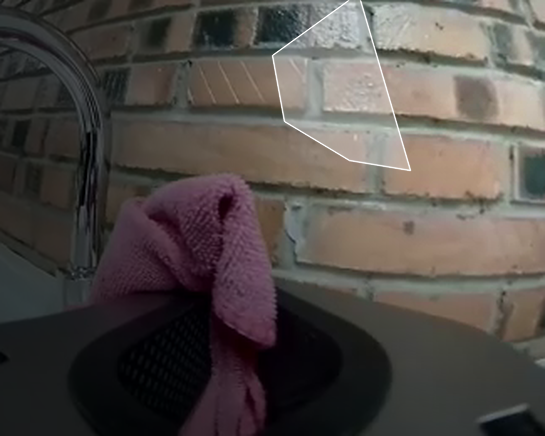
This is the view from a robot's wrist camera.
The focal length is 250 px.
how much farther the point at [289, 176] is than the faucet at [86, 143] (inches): 2.6
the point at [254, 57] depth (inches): 7.7
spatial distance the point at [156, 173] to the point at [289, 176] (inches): 4.8
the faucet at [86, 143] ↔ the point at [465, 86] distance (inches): 11.9
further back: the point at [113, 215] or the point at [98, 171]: point at [113, 215]
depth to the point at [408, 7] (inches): 6.7
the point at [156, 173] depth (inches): 8.6
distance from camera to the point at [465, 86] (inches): 6.8
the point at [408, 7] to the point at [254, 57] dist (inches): 6.2
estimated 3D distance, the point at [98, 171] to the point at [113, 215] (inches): 3.9
